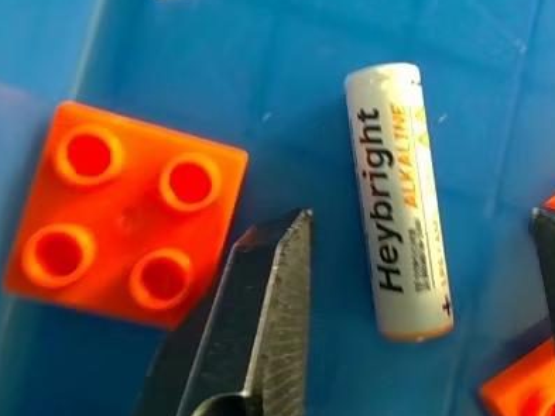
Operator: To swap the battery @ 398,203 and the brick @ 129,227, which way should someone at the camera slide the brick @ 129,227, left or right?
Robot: Right
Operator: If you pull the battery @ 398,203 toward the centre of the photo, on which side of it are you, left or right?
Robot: Left
